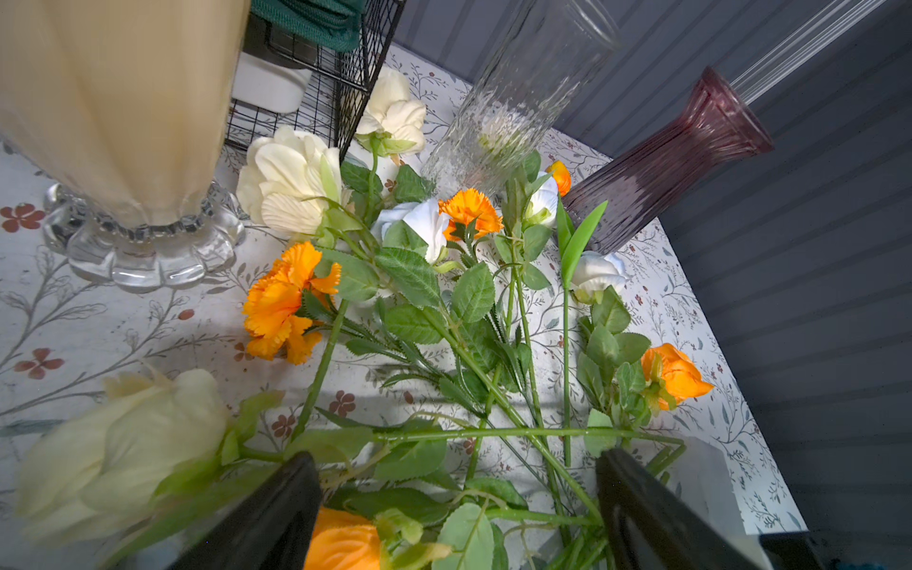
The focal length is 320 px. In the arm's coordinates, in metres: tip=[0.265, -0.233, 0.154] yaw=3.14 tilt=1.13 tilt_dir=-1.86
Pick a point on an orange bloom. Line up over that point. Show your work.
Orange bloom: at (273, 325)
Where the gripper would land: (345, 487)
Offset right in the image: about -0.060 m
Offset up in the image: about 0.073 m
Image right, in the arm's axes = (cos(yaw), sin(yaw)) = (cos(3.14), sin(3.14)) = (-1.000, 0.002)
Image up, in the arm's axes = (-sin(yaw), cos(yaw)) = (-0.002, -1.000)
Move = offset right * image right + offset up * image up = -0.060 * (-1.000, 0.002) + 0.073 * (-0.002, -1.000) = (0.060, -0.073) m
Goal = tip + move = (0.265, -0.233) + (0.060, -0.073) = (0.325, -0.306) m
Distance to move = sqrt(0.060^2 + (-0.073)^2) = 0.094 m
Lined up before the move (within 0.02 m)? 0.094 >= 0.02, so no
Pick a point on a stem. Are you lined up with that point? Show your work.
Stem: at (343, 305)
Where the gripper would land: (345, 487)
Offset right in the image: about -0.024 m
Offset up in the image: about 0.098 m
Image right, in the arm's axes = (cos(yaw), sin(yaw)) = (cos(3.14), sin(3.14)) = (-1.000, 0.002)
Image up, in the arm's axes = (-sin(yaw), cos(yaw)) = (-0.002, -1.000)
Move = offset right * image right + offset up * image up = -0.024 * (-1.000, 0.002) + 0.098 * (-0.002, -1.000) = (0.024, -0.098) m
Goal = tip + move = (0.265, -0.233) + (0.024, -0.098) = (0.289, -0.331) m
Distance to move = sqrt(0.024^2 + (-0.098)^2) = 0.101 m
Lined up (within 0.02 m)? 0.101 >= 0.02, so no
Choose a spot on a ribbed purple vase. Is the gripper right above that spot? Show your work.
Ribbed purple vase: at (717, 131)
Where the gripper would land: (345, 487)
Offset right in the image: about 0.245 m
Offset up in the image: about 0.262 m
Image right, in the arm's axes = (cos(yaw), sin(yaw)) = (cos(3.14), sin(3.14)) = (-1.000, 0.002)
Image up, in the arm's axes = (-sin(yaw), cos(yaw)) = (-0.002, -1.000)
Move = offset right * image right + offset up * image up = 0.245 * (-1.000, 0.002) + 0.262 * (-0.002, -1.000) = (-0.246, -0.262) m
Goal = tip + move = (0.265, -0.233) + (-0.246, -0.262) = (0.019, -0.495) m
Distance to move = sqrt((-0.246)^2 + (-0.262)^2) = 0.359 m
Lined up (within 0.02 m)? 0.359 >= 0.02, so no
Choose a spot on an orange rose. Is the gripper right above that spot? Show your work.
Orange rose: at (685, 384)
Where the gripper would land: (345, 487)
Offset right in the image: about 0.331 m
Offset up in the image: about 0.093 m
Image right, in the arm's axes = (cos(yaw), sin(yaw)) = (cos(3.14), sin(3.14)) = (-1.000, 0.002)
Image up, in the arm's axes = (-sin(yaw), cos(yaw)) = (-0.002, -1.000)
Move = offset right * image right + offset up * image up = 0.331 * (-1.000, 0.002) + 0.093 * (-0.002, -1.000) = (-0.331, -0.092) m
Goal = tip + move = (0.265, -0.233) + (-0.331, -0.092) = (-0.066, -0.325) m
Distance to move = sqrt((-0.331)^2 + (-0.092)^2) = 0.344 m
Lined up (within 0.02 m)? 0.344 >= 0.02, so no
